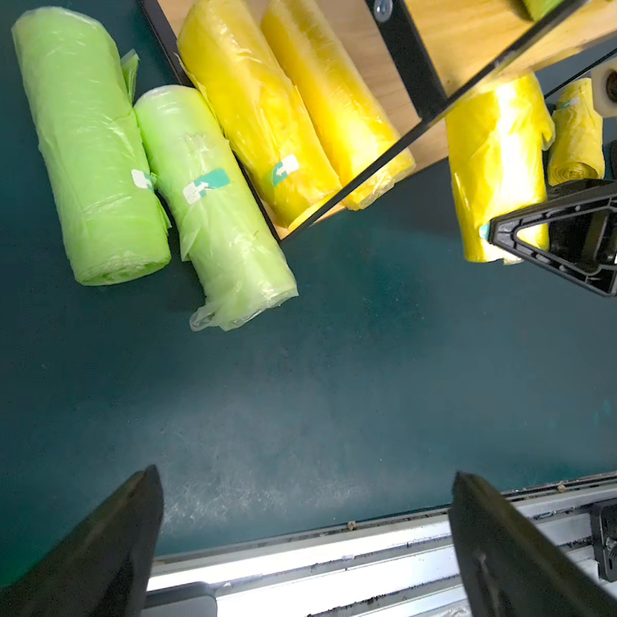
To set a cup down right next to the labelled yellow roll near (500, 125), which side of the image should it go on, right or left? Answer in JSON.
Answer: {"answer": "right"}
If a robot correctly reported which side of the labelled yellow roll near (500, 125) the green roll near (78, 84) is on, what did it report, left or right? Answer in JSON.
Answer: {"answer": "left"}
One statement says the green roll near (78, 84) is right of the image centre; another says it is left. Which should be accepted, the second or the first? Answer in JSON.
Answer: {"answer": "the second"}
